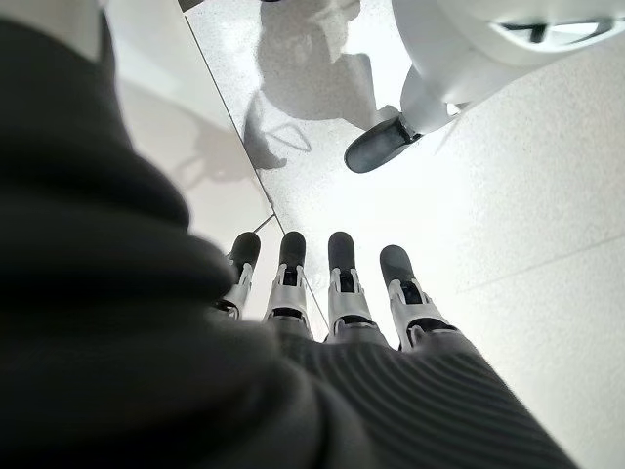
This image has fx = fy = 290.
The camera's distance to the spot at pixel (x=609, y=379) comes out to 57.4 centimeters.
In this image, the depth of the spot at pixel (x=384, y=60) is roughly 50.8 centimeters.
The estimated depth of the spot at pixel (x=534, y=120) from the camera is 50.4 centimeters.
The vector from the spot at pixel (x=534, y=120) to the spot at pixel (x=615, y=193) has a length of 20.3 centimeters.
